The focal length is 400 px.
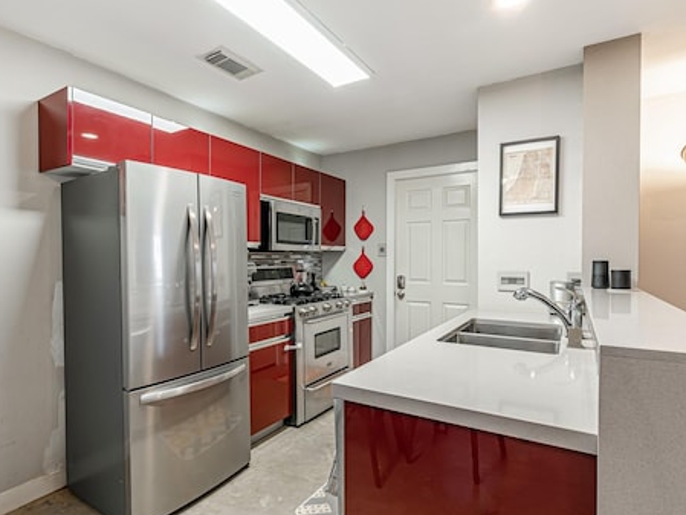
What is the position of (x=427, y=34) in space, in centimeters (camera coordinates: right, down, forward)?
(43, -119, 220)

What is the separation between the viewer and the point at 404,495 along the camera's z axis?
111 centimetres

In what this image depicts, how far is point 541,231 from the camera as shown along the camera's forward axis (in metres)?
2.80

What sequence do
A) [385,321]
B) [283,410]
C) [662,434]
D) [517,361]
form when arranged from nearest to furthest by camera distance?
[662,434] < [517,361] < [283,410] < [385,321]

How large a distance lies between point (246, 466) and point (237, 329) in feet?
2.82

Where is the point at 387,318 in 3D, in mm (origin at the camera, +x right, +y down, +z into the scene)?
(425, 629, 4271)

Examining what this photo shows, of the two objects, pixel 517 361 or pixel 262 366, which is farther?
pixel 262 366

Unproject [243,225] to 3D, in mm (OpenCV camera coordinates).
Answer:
(-627, -199, 2440)

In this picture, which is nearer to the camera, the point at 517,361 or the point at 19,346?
the point at 517,361

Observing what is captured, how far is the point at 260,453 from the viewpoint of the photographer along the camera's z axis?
265cm

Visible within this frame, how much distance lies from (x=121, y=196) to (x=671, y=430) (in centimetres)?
198

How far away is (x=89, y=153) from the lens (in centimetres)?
198

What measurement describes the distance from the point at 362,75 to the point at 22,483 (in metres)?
3.04

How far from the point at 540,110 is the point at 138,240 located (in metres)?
2.58

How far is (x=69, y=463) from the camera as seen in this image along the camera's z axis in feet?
6.89

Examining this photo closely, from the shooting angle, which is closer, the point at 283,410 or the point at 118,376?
the point at 118,376

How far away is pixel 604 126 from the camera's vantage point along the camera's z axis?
2.44m

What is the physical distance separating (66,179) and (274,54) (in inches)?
54.8

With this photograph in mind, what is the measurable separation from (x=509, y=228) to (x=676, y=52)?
1329 mm

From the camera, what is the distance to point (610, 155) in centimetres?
243

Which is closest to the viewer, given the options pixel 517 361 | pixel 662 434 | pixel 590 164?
pixel 662 434

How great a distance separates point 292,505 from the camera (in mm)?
2102

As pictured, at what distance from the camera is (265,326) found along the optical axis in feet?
9.12
